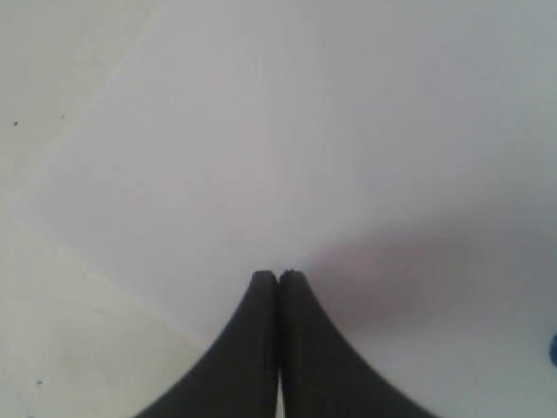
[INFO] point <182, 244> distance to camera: 13cm
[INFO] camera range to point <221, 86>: 14cm
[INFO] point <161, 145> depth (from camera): 13cm
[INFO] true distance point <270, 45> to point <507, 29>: 7cm
